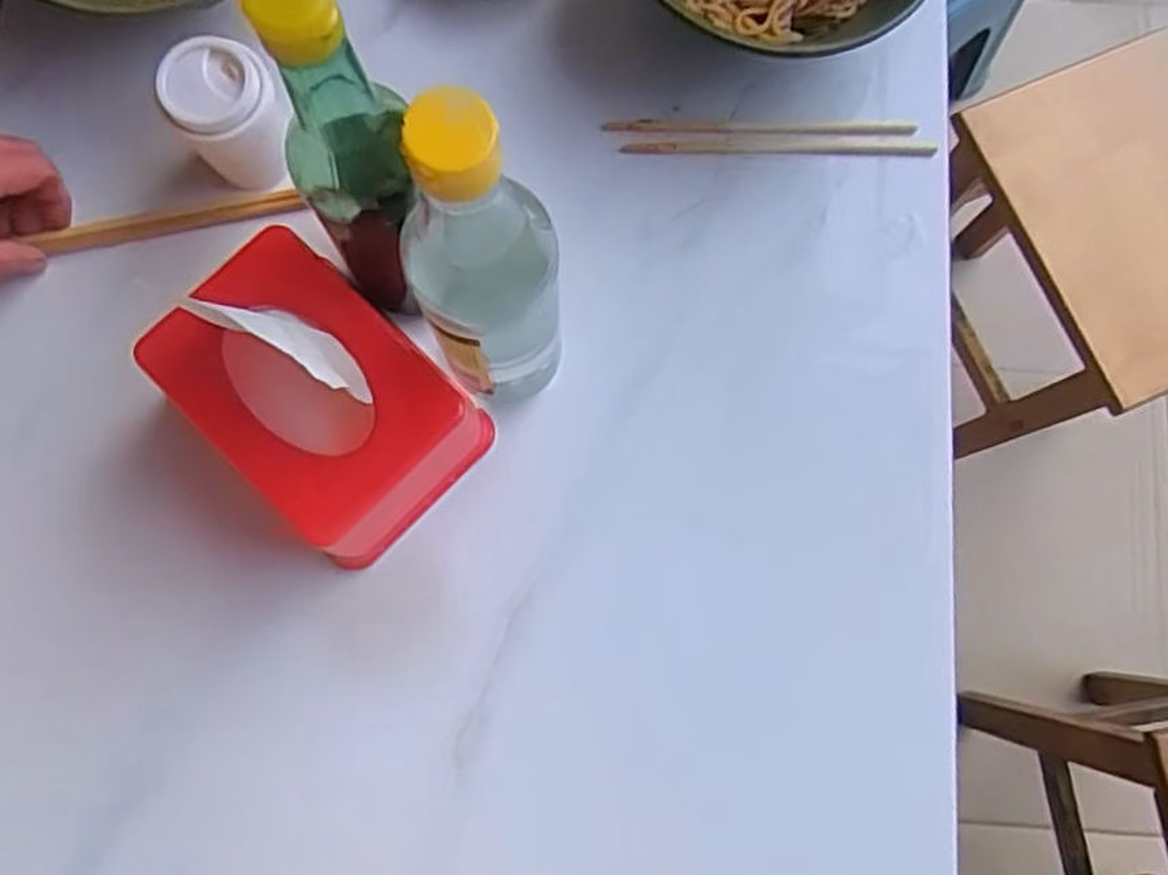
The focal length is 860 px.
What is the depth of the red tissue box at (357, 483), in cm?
45.4
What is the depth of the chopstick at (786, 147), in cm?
53.0
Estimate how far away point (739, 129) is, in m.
0.533
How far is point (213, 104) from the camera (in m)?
0.454
